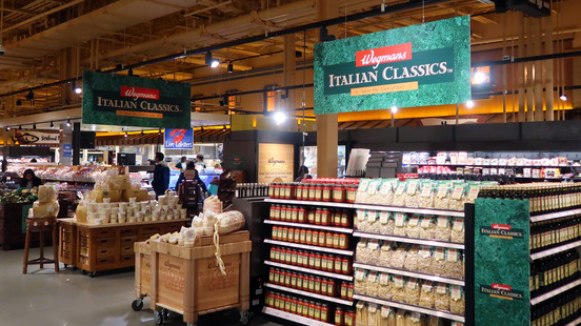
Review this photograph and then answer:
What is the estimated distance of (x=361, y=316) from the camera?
16.0ft

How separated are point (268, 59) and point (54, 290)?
14.4m

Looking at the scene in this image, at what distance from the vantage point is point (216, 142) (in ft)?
59.5

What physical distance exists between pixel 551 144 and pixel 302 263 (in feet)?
22.1

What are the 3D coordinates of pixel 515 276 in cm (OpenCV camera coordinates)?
(169, 85, 361)

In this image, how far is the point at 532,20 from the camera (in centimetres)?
1132

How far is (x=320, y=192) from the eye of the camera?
5400 millimetres

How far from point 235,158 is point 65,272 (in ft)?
17.5

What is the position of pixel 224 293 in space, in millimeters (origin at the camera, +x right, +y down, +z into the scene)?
(-734, 1469, 5484)

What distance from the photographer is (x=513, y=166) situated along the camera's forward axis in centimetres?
1056

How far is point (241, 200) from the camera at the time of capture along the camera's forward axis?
19.7 ft

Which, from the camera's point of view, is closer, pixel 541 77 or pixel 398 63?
pixel 398 63

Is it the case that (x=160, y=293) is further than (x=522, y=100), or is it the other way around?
(x=522, y=100)

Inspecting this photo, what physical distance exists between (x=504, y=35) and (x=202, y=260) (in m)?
10.5

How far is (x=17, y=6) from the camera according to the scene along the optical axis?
13.6m

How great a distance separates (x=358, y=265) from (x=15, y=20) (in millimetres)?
13905

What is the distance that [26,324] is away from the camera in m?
5.53

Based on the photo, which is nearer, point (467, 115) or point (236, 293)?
point (236, 293)

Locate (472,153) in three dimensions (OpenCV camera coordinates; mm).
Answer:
(4267, -231, 11471)

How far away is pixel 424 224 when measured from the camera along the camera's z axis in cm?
449

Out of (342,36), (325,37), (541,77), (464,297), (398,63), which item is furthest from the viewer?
(342,36)

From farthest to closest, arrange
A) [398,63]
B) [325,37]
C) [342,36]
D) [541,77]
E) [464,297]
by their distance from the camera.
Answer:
[342,36] > [541,77] > [325,37] > [398,63] > [464,297]

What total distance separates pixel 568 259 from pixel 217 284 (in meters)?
3.53
